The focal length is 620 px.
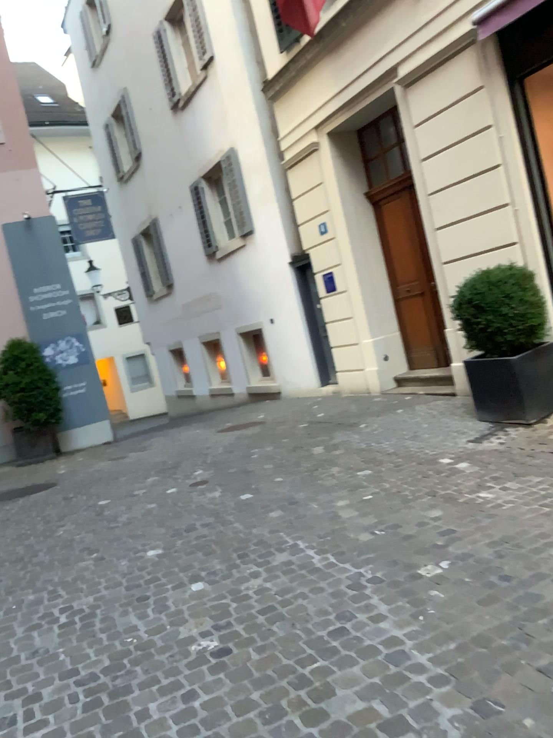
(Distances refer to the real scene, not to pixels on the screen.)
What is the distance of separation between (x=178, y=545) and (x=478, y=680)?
2234 millimetres

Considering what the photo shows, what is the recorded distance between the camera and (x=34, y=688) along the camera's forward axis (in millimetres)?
2494

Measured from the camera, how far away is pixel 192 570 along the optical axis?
11.3 feet

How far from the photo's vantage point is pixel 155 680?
95.3 inches

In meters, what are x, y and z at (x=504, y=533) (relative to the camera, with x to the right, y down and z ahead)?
(1.21, 0.91, 3.27)

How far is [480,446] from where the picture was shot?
4965mm

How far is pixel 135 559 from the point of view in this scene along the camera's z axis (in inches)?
149

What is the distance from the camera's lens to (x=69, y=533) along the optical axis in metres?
4.66

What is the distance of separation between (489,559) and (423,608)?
0.56 meters

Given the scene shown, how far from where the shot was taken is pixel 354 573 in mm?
3062

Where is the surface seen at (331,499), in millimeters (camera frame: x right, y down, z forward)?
(398, 975, 4375)

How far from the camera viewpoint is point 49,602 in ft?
11.0

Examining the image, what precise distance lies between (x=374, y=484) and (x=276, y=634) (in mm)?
2093

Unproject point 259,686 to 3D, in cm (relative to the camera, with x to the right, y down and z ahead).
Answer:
(-6, 118, 225)

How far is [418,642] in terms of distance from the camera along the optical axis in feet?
7.75
